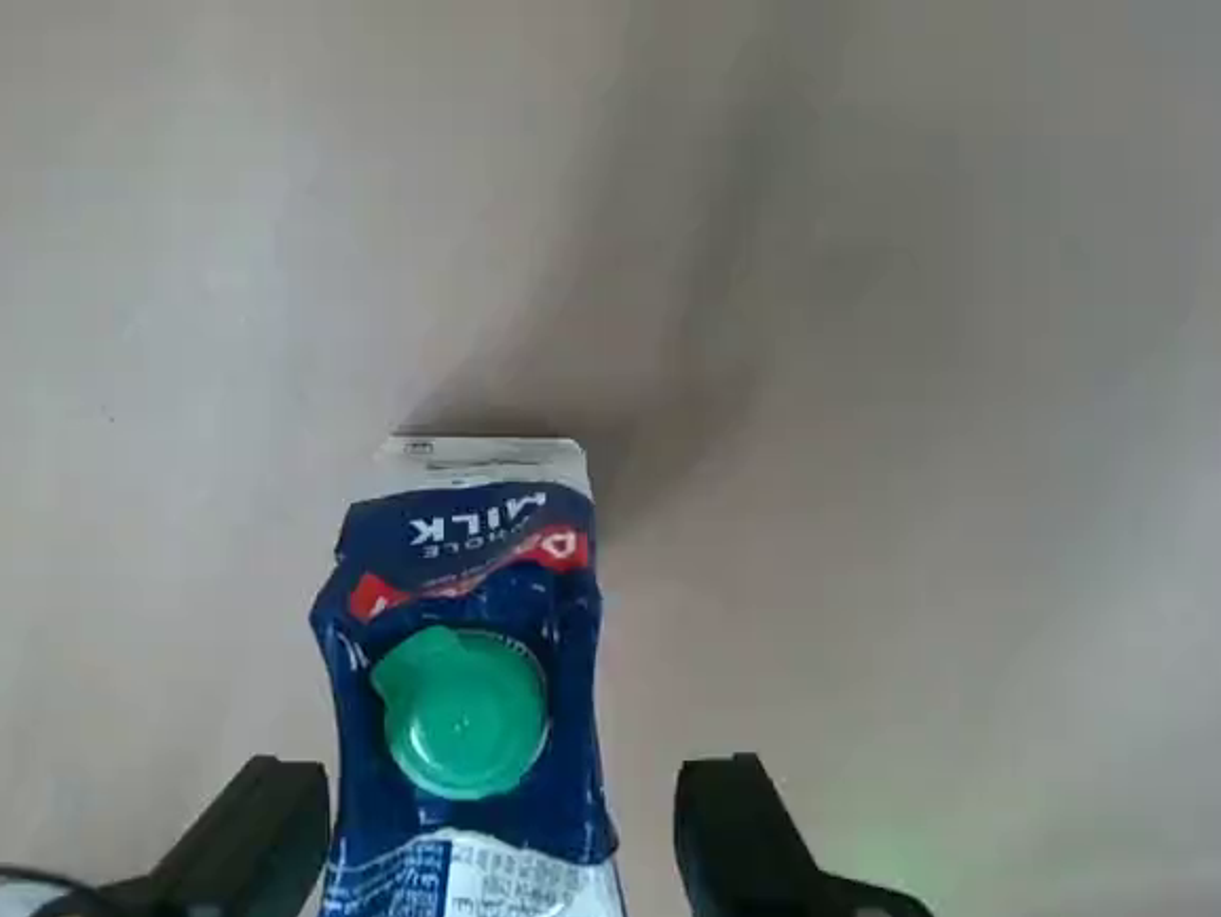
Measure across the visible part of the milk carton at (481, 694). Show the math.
Physical span ≈ 5.1 cm
Edge pixels: (335, 696), (593, 694)
Span in pixels = √((593 - 335)² + (696 - 694)²) = 258 px
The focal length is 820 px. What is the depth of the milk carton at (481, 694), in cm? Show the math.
Depth = focal length × physical span / span in pixels = 820 × 5.1 / 258 = 16.2 cm
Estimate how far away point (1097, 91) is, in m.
0.306
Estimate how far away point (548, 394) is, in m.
0.330
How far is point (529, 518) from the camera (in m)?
0.189
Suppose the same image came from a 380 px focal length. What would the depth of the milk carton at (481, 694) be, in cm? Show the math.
Depth = focal length × physical span / span in pixels = 380 × 5.1 / 258 = 7.5 cm
